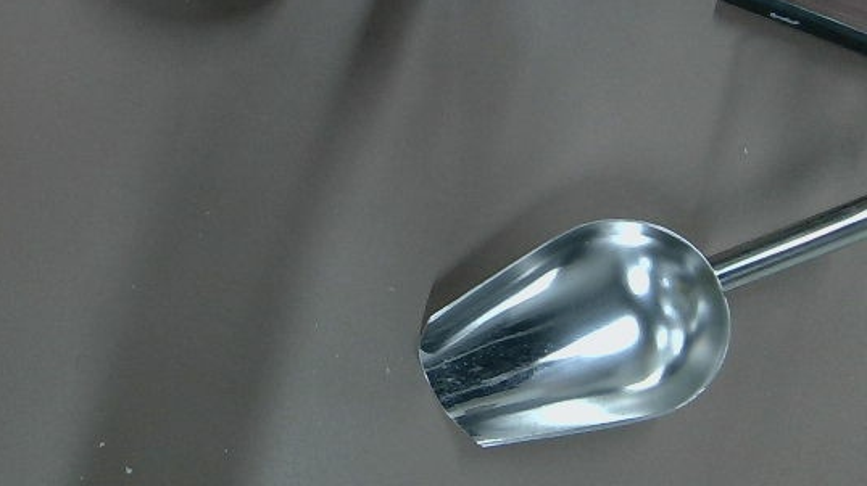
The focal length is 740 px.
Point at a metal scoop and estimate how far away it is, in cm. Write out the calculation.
Position in the image: (603, 329)
Edge pixels: (632, 221), (668, 413)
Apparent size = √((668 − 632)² + (413 − 221)²) = 195 px
Real size ≈ 9.1 cm
Distance = focal length × real size ÷ apparent size = 740 × 9.1 ÷ 195 = 34.5 cm
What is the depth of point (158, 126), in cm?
39.5
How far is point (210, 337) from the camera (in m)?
0.388
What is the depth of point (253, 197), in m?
0.393
